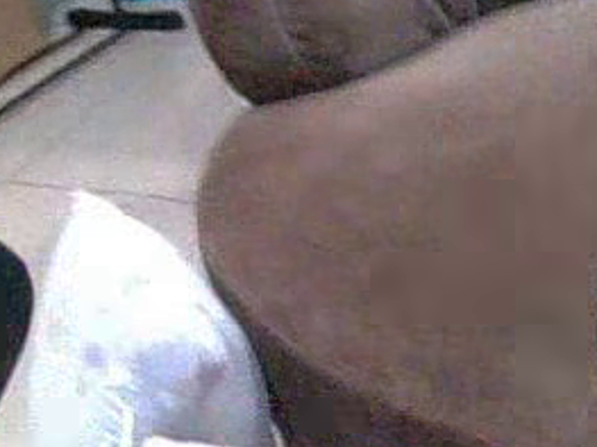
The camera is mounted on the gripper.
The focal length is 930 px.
Checking the surface at (98, 418) against the surface at (536, 361), the one with less depth is the surface at (536, 361).
The surface at (298, 398) is at a depth of 58.6cm.
The 3D distance between the surface at (259, 334) and the surface at (287, 411) comes to 6.2cm.
